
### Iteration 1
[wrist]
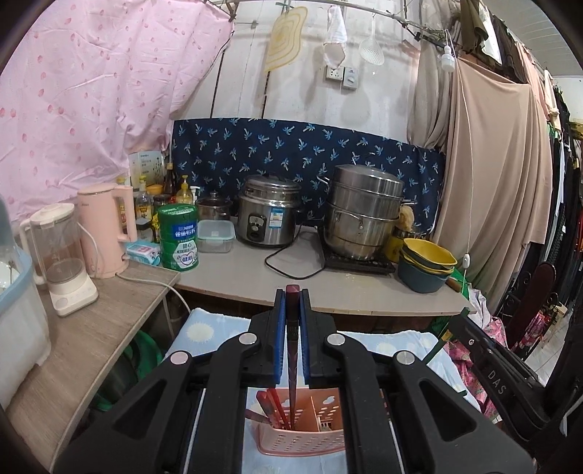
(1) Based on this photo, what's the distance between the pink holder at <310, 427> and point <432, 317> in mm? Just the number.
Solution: 791
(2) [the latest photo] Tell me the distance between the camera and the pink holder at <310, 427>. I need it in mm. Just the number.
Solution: 206
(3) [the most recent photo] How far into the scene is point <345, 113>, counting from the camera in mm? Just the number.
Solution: 1025

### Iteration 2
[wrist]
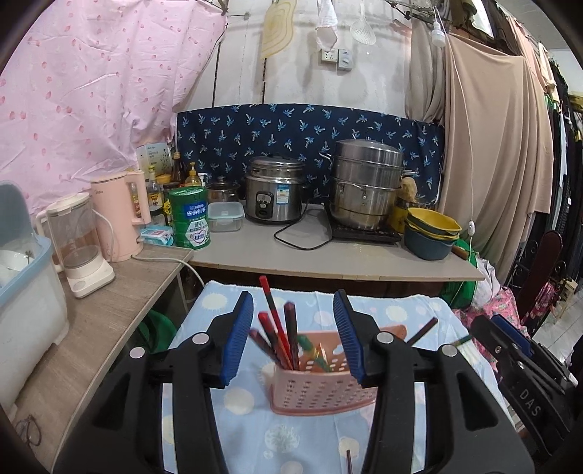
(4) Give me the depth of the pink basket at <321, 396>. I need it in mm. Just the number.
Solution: 238
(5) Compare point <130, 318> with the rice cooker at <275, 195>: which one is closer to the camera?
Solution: point <130, 318>
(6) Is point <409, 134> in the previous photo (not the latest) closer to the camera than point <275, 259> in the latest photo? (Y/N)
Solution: N
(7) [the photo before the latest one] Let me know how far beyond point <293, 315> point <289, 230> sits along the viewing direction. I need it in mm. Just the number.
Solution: 784
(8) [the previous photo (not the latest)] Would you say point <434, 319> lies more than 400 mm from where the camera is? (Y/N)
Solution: Y
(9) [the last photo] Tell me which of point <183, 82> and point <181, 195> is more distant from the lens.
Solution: point <183, 82>
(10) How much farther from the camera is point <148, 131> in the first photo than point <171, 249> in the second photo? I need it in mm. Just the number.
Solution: 178
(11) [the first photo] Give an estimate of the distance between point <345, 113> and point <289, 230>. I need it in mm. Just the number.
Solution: 697
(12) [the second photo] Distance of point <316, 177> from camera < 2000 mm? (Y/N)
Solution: Y
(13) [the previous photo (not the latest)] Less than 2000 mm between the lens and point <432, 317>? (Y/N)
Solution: Y
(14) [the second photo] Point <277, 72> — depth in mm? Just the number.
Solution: 963
